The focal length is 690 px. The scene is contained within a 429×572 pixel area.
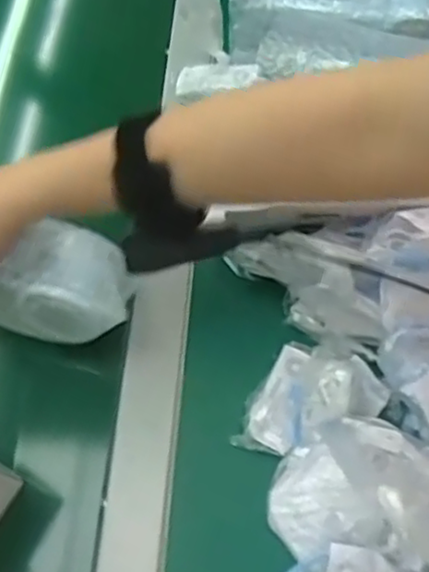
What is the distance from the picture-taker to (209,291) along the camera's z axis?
1.689 feet

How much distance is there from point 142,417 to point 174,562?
10.2 centimetres

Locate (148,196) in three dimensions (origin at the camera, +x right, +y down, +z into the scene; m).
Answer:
(-0.036, -0.049, 0.375)

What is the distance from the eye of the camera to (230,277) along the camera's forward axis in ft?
1.696

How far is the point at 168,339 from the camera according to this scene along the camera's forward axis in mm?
514

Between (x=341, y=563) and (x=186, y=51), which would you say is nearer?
(x=341, y=563)

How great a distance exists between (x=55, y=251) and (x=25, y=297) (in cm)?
3.6

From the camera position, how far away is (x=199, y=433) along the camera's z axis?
0.530m

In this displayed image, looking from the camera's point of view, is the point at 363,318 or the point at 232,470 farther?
the point at 232,470

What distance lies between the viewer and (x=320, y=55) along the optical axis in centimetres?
52.1

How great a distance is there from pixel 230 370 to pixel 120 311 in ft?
0.408

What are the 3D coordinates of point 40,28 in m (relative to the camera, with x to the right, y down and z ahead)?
(-0.433, -0.640, 1.635)

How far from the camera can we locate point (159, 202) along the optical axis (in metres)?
0.377

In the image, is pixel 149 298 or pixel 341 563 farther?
pixel 149 298

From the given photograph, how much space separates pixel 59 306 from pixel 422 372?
0.231 meters

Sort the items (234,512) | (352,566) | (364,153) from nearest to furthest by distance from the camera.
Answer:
(364,153)
(352,566)
(234,512)

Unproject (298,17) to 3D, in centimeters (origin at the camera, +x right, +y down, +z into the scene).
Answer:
(7.1, -22.5, 56.0)

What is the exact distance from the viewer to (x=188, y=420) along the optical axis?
0.528 metres

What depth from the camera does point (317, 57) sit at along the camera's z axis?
1.705 feet

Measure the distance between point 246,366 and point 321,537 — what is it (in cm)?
13.6

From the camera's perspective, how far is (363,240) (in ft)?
1.609

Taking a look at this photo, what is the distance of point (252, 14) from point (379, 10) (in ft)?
0.348

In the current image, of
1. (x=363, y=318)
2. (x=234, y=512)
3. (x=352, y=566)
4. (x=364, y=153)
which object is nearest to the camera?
(x=364, y=153)
